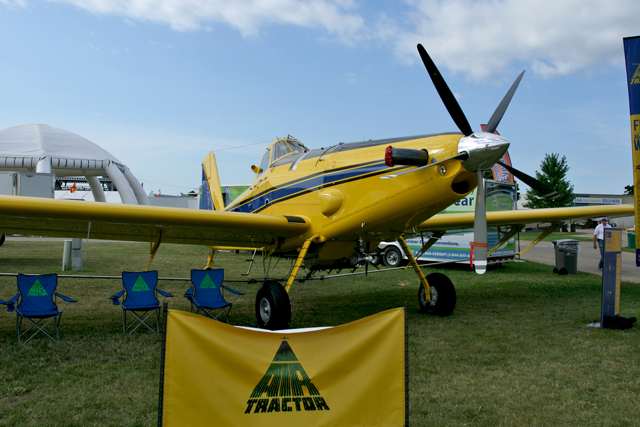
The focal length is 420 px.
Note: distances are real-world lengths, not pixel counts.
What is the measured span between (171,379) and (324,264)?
5518 mm

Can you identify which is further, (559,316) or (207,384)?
(559,316)

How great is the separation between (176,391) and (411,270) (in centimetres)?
1355

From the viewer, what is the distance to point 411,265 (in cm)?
812

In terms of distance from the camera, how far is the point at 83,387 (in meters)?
4.55

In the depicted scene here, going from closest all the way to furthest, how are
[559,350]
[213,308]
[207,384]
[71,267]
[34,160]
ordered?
[207,384], [559,350], [213,308], [71,267], [34,160]

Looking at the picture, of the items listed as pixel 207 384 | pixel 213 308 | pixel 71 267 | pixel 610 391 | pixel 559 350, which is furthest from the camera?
pixel 71 267

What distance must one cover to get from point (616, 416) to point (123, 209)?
255 inches

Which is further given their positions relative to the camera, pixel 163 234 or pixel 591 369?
pixel 163 234

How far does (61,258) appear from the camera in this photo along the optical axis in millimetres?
18058

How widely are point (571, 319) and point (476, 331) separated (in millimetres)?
2138

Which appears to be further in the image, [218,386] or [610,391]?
[610,391]

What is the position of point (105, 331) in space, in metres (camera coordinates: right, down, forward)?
(-3.49, 1.92, 6.87)

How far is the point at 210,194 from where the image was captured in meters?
13.7

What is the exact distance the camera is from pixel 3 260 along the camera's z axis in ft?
53.2

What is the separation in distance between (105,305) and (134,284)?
8.13 feet

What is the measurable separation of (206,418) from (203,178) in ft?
40.2

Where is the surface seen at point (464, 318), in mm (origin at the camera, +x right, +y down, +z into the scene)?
(2723, 1976, 8007)

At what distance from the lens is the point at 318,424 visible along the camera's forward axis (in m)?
3.09

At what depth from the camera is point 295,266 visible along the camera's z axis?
733cm

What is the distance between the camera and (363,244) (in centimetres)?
811

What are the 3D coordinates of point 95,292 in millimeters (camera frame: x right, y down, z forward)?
(-5532, 1938, 10406)

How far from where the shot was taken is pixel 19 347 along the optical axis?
5926 mm
